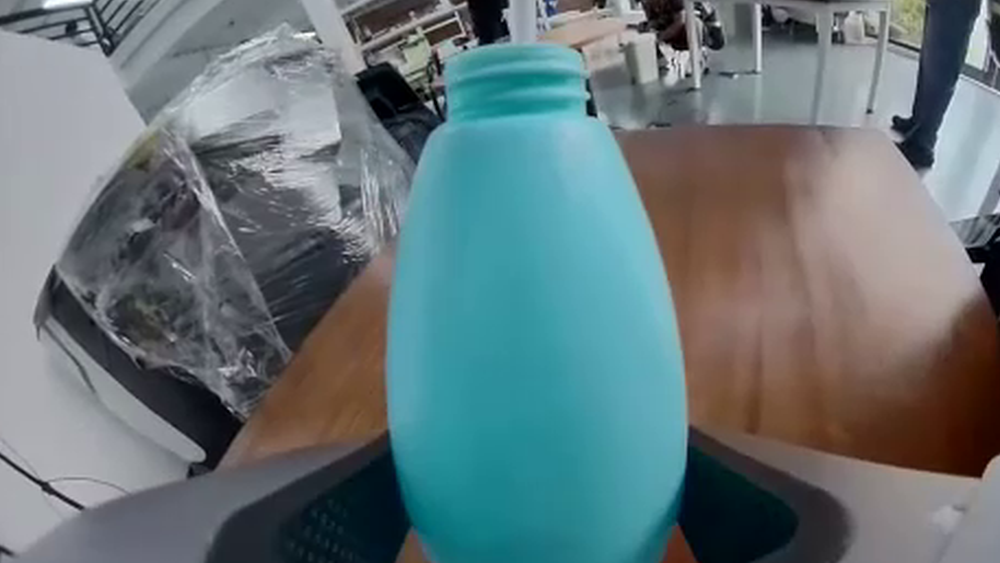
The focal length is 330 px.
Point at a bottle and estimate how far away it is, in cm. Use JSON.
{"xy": [537, 380], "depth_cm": 5.1}
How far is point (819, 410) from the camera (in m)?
0.140
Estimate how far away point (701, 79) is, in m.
2.562
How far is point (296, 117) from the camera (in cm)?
38.8
